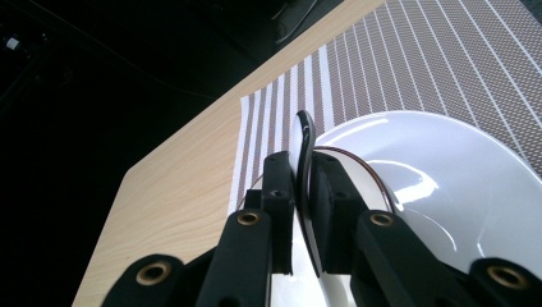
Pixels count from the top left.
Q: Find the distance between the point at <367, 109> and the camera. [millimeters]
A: 247 millimeters
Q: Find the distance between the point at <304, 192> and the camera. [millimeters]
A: 93 millimeters
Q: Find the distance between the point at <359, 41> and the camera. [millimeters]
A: 296 millimeters
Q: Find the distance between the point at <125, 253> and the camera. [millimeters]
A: 492 millimeters
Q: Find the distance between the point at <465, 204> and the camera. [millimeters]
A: 155 millimeters
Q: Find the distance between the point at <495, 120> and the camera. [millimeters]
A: 170 millimeters
